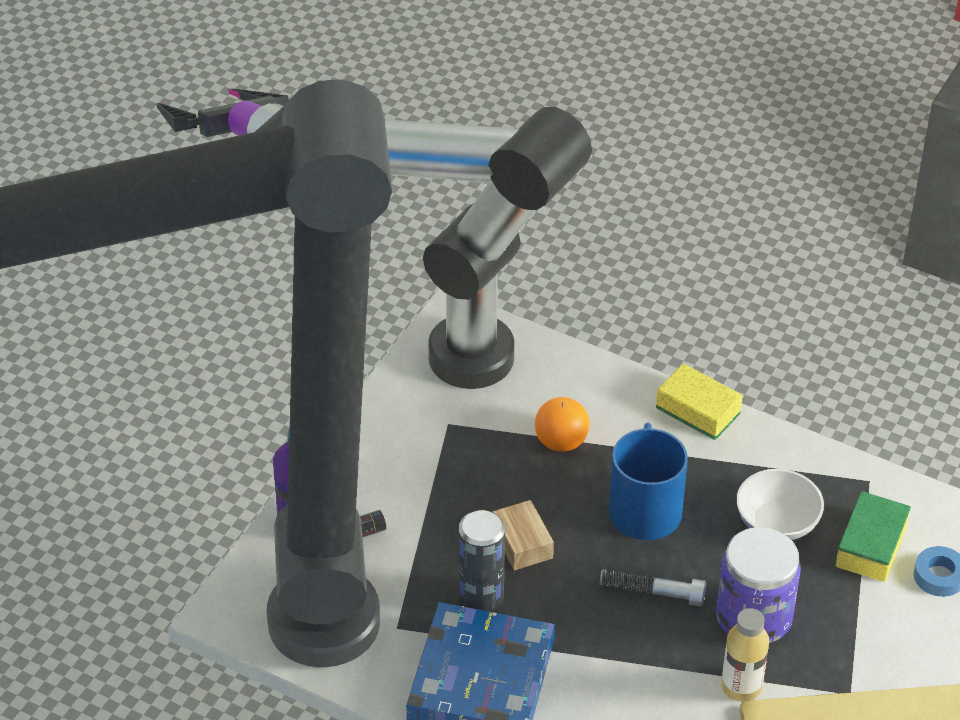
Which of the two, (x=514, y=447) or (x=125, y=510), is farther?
(x=125, y=510)

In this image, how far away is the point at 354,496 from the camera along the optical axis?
269.0cm

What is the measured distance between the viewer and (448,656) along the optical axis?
2804 millimetres

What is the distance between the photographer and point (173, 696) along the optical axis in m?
3.577

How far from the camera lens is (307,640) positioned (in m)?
2.816

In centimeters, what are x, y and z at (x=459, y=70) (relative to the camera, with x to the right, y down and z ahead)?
(-3.8, -53.6, 455.5)

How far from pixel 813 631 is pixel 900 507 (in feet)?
0.652

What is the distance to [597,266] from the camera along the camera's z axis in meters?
4.199

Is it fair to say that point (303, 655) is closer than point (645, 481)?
Yes

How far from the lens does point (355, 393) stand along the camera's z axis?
100.67 inches

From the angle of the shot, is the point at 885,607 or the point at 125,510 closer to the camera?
the point at 885,607

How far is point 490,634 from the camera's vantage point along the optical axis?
9.272 feet

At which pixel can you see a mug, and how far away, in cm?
(647, 483), 289.3 cm

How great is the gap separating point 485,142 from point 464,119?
163.3 centimetres

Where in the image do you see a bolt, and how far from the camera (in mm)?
(658, 586), 2888 mm

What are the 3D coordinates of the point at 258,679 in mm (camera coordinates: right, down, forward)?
(-256, 370, 2847)

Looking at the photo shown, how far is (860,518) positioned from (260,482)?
1.217 m

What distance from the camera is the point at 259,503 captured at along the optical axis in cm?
383.0

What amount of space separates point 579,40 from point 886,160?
63.3 centimetres
